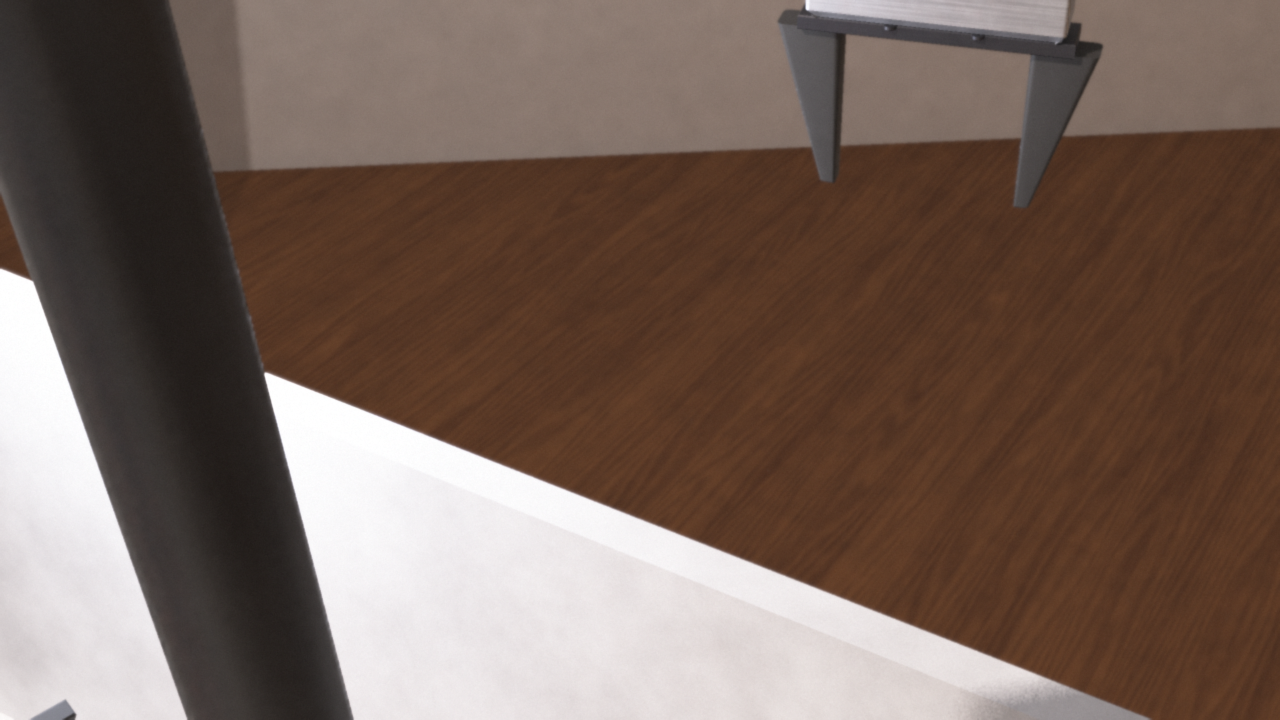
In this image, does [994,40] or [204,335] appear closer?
[204,335]

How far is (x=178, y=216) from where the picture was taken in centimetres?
35.3

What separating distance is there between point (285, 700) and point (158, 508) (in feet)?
0.239

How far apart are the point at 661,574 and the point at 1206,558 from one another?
2.076m

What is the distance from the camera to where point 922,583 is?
248.3 cm

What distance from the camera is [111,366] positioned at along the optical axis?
36.7 centimetres

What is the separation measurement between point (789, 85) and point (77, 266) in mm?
3260

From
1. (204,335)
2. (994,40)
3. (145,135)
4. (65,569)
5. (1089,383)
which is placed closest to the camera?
(145,135)

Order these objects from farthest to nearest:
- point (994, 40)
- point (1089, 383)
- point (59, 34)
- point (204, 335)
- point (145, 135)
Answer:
point (1089, 383)
point (994, 40)
point (204, 335)
point (145, 135)
point (59, 34)

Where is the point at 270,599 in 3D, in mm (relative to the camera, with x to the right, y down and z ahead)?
(-87, 56, 421)

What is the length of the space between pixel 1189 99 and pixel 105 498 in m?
3.268

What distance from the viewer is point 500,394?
2837mm

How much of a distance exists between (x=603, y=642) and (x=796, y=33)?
25.1cm

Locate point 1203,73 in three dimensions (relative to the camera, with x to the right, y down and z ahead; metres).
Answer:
(1.159, -0.589, 3.682)

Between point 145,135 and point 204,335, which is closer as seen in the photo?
point 145,135

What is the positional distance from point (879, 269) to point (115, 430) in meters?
2.891

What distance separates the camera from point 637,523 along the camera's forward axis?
2.187 ft

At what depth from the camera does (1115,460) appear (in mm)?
2745

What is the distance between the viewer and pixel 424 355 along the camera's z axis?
2924 millimetres

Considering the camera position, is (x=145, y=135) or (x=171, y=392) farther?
(x=171, y=392)

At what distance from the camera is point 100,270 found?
351 mm

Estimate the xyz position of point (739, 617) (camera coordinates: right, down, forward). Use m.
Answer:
(0.035, 0.092, 0.637)

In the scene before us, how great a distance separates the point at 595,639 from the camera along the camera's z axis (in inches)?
26.85
